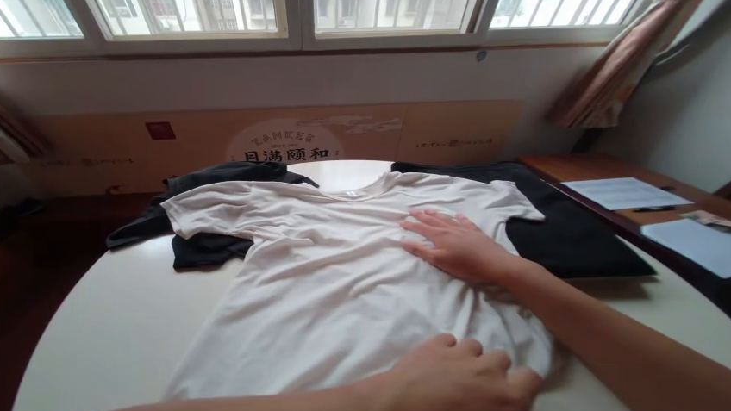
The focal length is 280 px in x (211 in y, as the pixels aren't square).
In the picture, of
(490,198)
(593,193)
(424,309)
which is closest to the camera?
(424,309)

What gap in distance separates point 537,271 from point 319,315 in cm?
24.4

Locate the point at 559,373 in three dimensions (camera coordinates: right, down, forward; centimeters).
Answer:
(17.3, 20.4, 29.7)

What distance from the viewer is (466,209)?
0.492 metres

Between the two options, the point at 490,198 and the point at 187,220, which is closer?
the point at 187,220

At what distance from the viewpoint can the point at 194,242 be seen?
391 millimetres

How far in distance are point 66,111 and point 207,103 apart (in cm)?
53.5

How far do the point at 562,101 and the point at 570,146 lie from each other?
375 millimetres

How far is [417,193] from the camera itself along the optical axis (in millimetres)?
536

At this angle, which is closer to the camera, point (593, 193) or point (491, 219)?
point (491, 219)

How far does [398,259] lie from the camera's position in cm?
39.6

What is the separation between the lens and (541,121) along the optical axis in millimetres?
1529

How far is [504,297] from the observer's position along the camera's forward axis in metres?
0.361

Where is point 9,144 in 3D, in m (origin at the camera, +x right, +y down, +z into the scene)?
(-1.400, -0.320, 0.846)

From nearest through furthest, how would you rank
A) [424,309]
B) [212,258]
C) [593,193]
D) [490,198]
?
[424,309] → [212,258] → [490,198] → [593,193]

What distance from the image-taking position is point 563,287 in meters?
0.314

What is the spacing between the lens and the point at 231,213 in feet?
1.405

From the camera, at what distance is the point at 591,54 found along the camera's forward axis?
1.308 m

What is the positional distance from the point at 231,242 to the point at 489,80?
56.76 inches

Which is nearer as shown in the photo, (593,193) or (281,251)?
(281,251)

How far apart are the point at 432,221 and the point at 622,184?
4.009 ft

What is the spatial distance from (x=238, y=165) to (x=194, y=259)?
0.256m

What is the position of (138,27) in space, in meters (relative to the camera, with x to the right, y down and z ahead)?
(-1.070, -1.127, 1.096)
